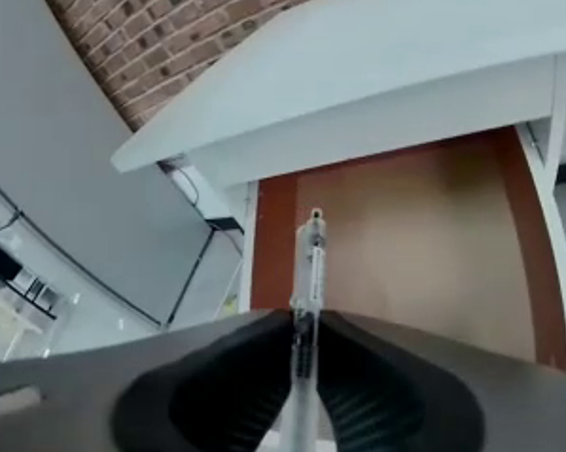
Prompt: How much more distant from the viewpoint is the drawer near (428, 239) than the surface at (474, 78), in centimetres? Leave out the unit.
Response: 18

Prompt: What's the depth to the surface at (534, 278), in centimetres? Leave out the unit.
Response: 22

Prompt: Hey, which is nearer the camera, the surface at (421, 150) or the surface at (536, 210)?
Response: surface at (536, 210)

Prompt: Looking at this photo, is the surface at (112, 326) or the surface at (114, 203) farther from where the picture was taken?
Response: surface at (112, 326)

Prompt: The surface at (536, 292) — depth, in centimetres? Leave out the unit.
Response: 22

Prompt: Any idea how far the drawer near (428, 239) is from the surface at (112, 326), in centimetres? Leave out the unit.
Response: 144

